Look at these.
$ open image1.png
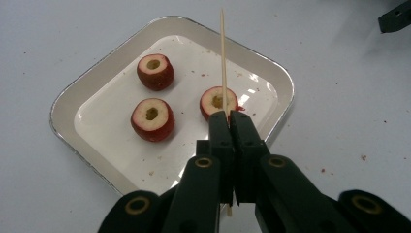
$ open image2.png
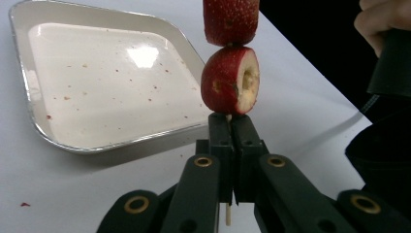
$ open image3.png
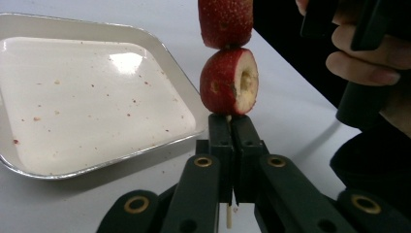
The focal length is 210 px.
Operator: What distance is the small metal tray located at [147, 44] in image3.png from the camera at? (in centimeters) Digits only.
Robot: 24.4
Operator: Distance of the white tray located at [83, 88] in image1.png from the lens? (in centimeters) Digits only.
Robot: 17.5
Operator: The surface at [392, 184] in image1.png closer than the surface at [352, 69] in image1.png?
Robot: yes
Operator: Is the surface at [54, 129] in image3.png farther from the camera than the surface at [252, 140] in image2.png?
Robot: yes
